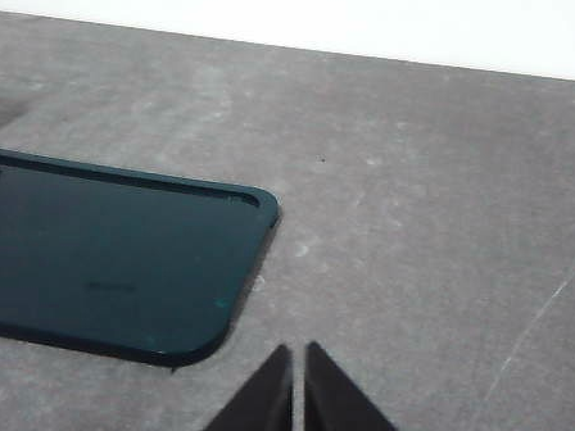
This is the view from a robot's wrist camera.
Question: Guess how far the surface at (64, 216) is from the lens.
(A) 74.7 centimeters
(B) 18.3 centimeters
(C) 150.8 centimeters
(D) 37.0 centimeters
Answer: D

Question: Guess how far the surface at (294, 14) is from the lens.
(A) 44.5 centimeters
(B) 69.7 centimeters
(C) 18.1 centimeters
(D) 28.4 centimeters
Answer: B

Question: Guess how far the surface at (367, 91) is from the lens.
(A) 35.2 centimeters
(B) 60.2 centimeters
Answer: B

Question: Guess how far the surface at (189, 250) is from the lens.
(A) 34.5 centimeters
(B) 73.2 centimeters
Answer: A

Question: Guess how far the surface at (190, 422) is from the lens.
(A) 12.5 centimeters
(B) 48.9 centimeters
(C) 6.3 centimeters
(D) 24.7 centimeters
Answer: D

